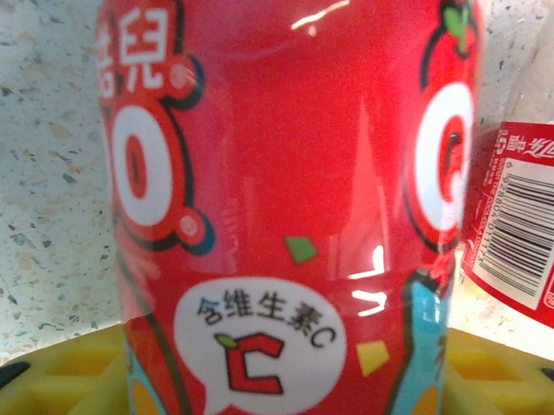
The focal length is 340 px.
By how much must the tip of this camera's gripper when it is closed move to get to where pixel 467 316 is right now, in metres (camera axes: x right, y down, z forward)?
(0.074, 0.009, 0.039)

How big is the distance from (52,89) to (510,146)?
0.373 ft

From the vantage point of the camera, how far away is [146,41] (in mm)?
46

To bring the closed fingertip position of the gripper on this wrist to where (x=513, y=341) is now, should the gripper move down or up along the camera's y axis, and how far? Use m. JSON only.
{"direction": "down", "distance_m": 0.024}

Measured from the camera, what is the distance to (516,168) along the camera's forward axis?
0.272 feet

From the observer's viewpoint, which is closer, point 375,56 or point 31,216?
point 375,56

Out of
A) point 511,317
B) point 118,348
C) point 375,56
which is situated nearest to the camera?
point 375,56

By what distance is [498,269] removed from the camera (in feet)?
0.285

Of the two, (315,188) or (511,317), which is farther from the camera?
(511,317)

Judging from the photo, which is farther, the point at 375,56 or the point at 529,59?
the point at 529,59

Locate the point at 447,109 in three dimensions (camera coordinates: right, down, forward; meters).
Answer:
(0.025, -0.014, 0.049)

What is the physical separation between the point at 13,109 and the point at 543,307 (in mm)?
131

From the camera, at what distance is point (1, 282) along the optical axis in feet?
0.291

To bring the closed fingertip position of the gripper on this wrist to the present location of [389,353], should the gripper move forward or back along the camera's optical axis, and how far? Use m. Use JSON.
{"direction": "back", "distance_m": 0.043}

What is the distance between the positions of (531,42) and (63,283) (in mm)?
155

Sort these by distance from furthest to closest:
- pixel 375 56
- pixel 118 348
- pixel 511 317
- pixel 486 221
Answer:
pixel 511 317, pixel 486 221, pixel 118 348, pixel 375 56

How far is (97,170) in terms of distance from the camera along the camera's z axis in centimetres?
8.6

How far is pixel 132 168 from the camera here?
50mm

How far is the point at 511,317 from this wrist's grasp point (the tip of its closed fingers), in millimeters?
107

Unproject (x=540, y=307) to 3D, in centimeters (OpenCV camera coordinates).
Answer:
(6.2, 2.4, 7.8)

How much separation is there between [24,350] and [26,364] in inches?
1.69

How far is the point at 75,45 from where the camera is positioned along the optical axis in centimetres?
7.6

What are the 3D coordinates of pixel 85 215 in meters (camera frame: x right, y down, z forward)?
(-0.051, 0.002, 0.088)

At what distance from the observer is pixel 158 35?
1.77 inches

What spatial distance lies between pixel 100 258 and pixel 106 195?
0.018m

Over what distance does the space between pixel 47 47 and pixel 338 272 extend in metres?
0.080

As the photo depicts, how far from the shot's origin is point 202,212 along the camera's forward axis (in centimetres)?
4.7
